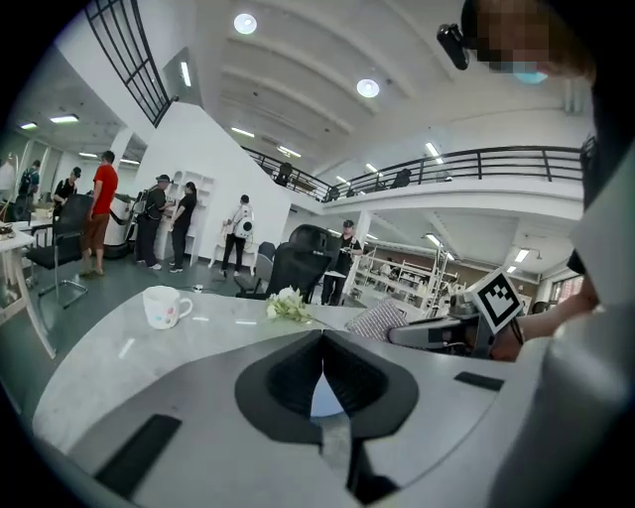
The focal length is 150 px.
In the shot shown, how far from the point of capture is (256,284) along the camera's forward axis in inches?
79.12

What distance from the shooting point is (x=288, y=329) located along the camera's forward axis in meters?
0.496

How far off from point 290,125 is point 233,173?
3049 mm

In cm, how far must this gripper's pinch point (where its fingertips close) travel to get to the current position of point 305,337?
2.3

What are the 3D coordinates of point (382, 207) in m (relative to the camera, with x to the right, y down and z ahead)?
(1.490, -1.177, 3.338)

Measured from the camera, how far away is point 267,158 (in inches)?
170.39

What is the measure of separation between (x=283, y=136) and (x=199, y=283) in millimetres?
5218

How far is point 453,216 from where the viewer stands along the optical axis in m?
2.902

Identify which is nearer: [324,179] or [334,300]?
[334,300]

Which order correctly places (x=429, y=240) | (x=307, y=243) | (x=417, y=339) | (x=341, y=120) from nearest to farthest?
1. (x=417, y=339)
2. (x=307, y=243)
3. (x=341, y=120)
4. (x=429, y=240)

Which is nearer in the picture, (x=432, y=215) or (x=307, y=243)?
(x=307, y=243)

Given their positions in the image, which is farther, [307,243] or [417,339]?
[307,243]

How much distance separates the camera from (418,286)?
2779 millimetres

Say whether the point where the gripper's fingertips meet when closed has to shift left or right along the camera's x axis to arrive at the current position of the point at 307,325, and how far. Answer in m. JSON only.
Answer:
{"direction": "left", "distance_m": 0.059}

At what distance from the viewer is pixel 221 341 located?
13.02 inches

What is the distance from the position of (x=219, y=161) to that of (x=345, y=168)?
4122 millimetres

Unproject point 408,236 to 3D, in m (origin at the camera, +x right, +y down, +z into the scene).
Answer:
(3.069, -0.710, 4.764)

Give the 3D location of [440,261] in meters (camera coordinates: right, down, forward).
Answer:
(2.472, 0.092, 2.614)

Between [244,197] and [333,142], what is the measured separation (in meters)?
3.816

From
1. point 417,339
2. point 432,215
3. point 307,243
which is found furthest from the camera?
point 432,215

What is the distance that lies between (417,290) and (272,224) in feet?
12.042

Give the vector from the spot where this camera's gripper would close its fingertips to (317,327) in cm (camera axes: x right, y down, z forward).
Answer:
(-1.6, 23.0, 45.4)

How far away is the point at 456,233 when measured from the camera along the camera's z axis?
3381 mm

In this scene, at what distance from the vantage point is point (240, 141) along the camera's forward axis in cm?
380.9

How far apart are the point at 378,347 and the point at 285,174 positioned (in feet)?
19.095

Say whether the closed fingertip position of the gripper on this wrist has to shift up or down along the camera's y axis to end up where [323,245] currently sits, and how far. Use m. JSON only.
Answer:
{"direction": "up", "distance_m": 0.131}

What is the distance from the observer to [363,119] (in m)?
3.263
